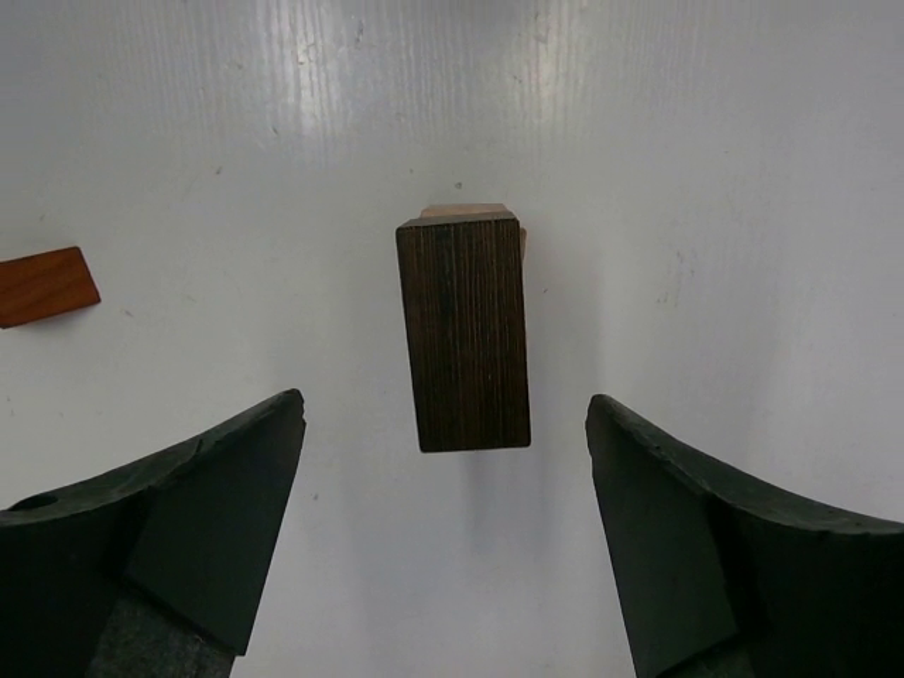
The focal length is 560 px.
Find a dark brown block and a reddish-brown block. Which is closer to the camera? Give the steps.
Dark brown block: at (464, 332), depth ≈ 13.9 cm
Reddish-brown block: at (43, 286), depth ≈ 26.2 cm
Depths: 13.9 < 26.2
Closer to the camera: dark brown block
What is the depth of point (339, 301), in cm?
27.5
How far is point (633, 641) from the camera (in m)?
0.110
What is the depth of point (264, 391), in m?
0.290
